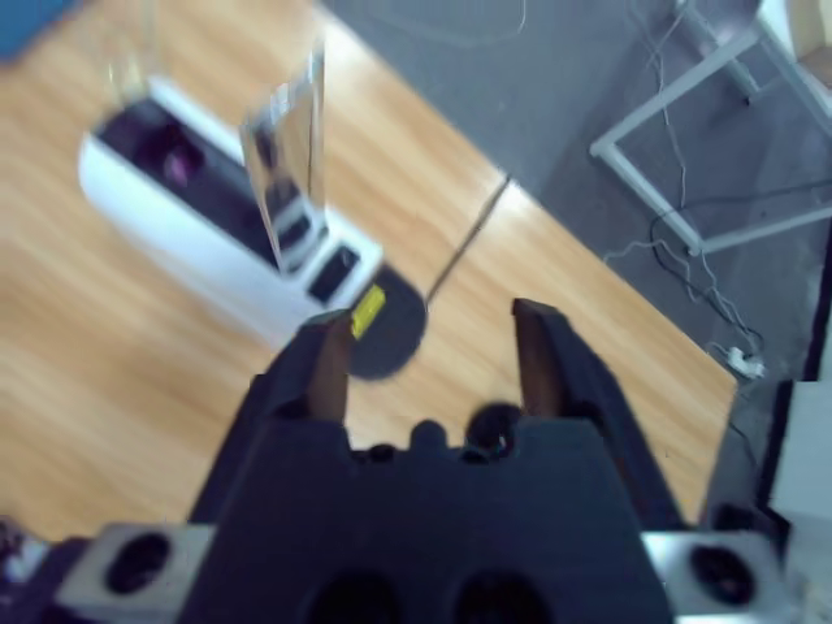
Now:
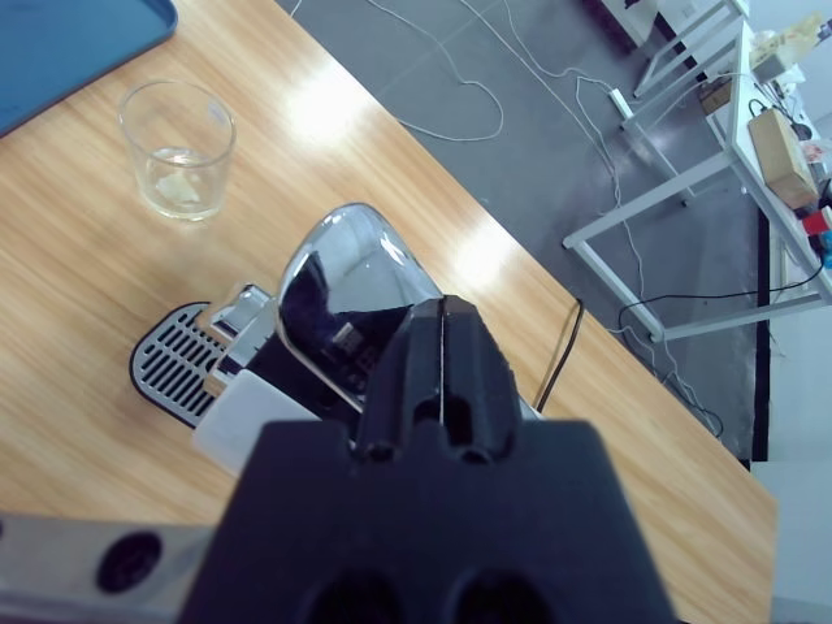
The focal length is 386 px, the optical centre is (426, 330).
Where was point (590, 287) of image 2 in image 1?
[619, 199]
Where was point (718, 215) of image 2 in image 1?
[791, 113]
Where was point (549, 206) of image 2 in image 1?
[575, 109]
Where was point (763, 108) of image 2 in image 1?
out of view
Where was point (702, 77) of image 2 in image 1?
out of view
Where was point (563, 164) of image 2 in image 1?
[596, 61]
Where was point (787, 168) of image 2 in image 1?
[819, 39]
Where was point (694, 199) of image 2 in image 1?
[759, 95]
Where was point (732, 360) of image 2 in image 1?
[789, 276]
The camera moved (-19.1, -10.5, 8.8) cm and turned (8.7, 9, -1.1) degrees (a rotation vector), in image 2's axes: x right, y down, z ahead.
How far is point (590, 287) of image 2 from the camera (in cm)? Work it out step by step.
Same point in image 1: (619, 199)
Lens distortion: small
With the camera's turn undone = (619, 199) rotated by (-8.7, -9, 1.1) degrees = (544, 270)
Disparity in x = 544 − 590 = -46 px
Pixels from centre = 544 − 426 = 118 px
Depth = (focal length × move right − pixels from centre × move ahead) ÷ disparity = (386 × (-19.1) − 118 × 8.8) ÷ (-46) = (-7372.6 − 1038.4) ÷ (-46) = -8411 ÷ (-46) = 182.8 cm
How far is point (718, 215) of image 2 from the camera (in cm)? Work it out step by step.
Same point in image 1: (791, 113)
Lens distortion: too large to triangulate
Estimated depth ≈ 289.9 cm
